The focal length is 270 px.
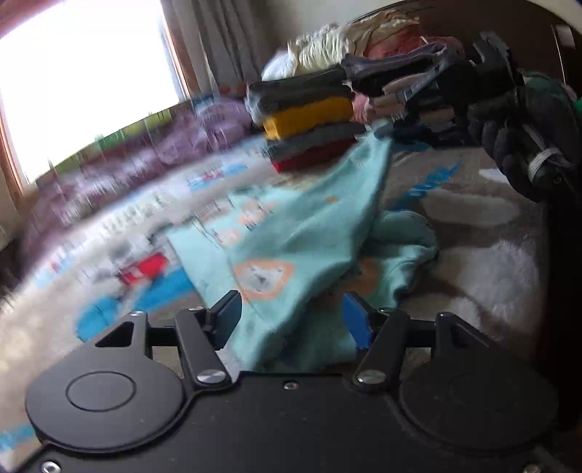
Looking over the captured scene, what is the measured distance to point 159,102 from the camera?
61.79 inches

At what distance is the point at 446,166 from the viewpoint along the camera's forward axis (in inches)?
14.11

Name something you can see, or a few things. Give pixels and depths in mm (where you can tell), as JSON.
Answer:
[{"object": "teal garment", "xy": [291, 237]}, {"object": "bed", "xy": [473, 204], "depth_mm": 254}]

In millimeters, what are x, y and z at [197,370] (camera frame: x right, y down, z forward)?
(-25, 36, 62)

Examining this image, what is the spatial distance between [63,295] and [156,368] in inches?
20.89

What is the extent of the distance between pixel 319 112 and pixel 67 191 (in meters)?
1.465

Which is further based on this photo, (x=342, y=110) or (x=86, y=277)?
(x=342, y=110)

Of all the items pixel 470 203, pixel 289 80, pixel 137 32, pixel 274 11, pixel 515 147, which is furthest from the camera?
pixel 274 11

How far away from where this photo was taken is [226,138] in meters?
1.366

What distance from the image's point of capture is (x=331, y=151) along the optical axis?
1.837 ft

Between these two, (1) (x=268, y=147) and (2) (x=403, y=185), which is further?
(1) (x=268, y=147)

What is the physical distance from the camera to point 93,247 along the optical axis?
60.4 centimetres

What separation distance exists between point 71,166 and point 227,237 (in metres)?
1.641

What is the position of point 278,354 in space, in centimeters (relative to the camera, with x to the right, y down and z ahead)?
(-0.9, 7.4, 15.5)

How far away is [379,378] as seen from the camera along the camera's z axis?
0.188ft

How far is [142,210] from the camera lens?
0.773m

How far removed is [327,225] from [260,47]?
2041mm

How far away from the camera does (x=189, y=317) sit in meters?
0.092
